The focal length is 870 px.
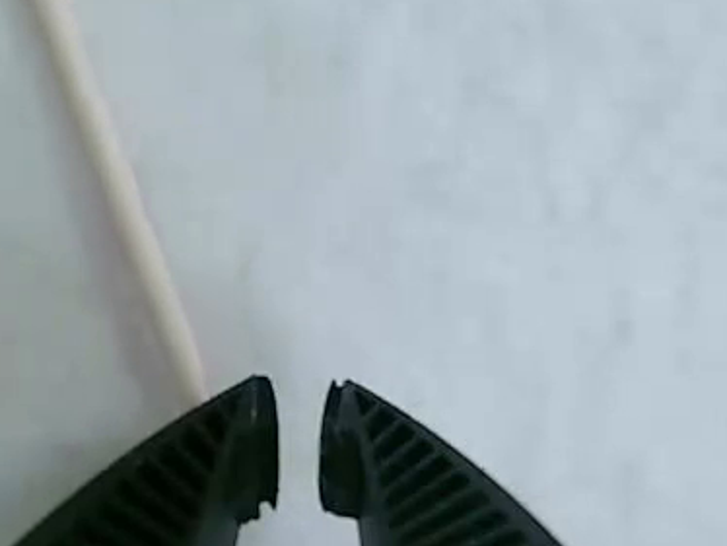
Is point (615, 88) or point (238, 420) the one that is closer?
point (238, 420)

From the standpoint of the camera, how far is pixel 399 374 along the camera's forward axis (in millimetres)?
165

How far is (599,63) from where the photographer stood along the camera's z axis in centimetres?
18.1

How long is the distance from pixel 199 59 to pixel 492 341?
0.249 ft

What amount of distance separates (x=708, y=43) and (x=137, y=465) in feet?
0.478

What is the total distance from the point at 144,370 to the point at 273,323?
0.024 metres

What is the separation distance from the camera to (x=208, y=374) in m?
0.154

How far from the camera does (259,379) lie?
13.5 centimetres

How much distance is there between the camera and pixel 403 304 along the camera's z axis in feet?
0.544

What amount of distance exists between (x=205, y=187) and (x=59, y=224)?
0.085ft

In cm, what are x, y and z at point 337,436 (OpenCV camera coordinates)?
(-0.4, 2.3, 12.3)

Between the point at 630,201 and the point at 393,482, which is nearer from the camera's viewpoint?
the point at 393,482

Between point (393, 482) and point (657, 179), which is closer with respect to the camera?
point (393, 482)

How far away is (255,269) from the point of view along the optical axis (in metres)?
0.158

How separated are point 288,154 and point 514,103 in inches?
1.84

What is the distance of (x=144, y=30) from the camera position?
157 mm

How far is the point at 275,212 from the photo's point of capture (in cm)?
16.0

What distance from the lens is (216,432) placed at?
0.125 m

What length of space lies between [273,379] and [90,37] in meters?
0.068

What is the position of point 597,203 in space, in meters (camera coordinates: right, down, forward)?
(0.047, -0.014, 0.179)

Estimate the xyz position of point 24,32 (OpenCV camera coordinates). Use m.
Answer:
(-0.057, -0.041, 0.150)
